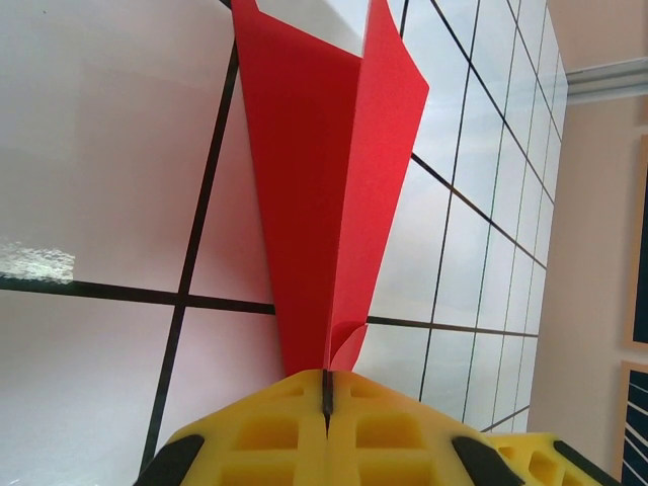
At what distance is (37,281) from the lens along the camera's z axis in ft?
0.319

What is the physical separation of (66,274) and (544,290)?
687mm

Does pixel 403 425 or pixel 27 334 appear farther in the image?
pixel 27 334

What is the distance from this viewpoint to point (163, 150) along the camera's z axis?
0.393 ft

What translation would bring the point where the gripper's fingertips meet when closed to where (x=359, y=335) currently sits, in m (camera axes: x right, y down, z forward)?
(0.018, 0.013, 0.117)

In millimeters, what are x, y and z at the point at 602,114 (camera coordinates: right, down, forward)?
(460, -214, 648)

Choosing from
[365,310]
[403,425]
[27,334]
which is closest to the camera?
[403,425]

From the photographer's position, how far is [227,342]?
14.4 cm

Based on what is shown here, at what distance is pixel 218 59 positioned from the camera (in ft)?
0.433

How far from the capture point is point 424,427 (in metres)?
0.066

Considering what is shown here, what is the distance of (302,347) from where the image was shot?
0.166m

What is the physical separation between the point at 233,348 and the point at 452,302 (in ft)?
0.688

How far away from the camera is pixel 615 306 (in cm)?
58.9

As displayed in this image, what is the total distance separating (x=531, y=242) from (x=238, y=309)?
462 mm

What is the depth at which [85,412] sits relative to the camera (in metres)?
0.108

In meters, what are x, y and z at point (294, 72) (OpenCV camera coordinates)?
(-0.011, -0.067, 0.154)

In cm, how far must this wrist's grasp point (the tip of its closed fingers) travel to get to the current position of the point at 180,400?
6.2

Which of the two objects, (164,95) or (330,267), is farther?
(330,267)

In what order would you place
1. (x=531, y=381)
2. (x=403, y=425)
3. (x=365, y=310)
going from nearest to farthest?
(x=403, y=425), (x=365, y=310), (x=531, y=381)

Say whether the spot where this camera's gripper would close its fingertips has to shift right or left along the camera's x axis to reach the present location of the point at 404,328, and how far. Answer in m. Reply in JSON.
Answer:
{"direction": "right", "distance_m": 0.050}

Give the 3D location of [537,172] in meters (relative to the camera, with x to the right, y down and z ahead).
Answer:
(0.273, -0.092, 0.504)

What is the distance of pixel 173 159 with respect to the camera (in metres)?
0.123

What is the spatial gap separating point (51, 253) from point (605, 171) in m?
0.751

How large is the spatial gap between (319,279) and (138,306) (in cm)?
7.2

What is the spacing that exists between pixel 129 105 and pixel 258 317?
85mm

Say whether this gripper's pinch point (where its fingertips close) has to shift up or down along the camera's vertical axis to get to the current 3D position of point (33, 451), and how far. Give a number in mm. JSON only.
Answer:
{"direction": "down", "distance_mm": 17}

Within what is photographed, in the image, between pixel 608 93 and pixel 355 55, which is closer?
pixel 355 55
